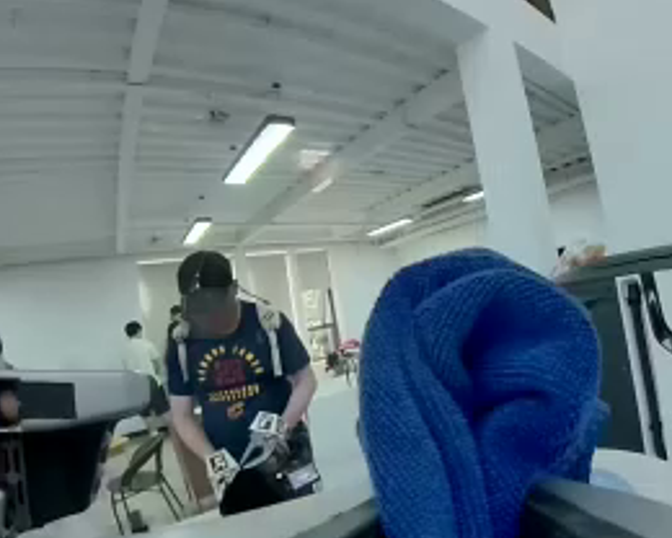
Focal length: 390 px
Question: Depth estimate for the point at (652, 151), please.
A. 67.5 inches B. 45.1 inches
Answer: A

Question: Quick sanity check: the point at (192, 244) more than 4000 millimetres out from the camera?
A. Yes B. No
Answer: A

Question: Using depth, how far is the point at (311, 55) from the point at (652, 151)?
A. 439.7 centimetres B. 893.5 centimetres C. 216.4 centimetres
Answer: C

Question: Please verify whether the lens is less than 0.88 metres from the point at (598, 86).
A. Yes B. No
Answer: B

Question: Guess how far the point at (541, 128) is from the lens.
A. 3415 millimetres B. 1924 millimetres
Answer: A

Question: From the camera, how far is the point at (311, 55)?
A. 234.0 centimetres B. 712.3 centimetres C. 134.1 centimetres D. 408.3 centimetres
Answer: A

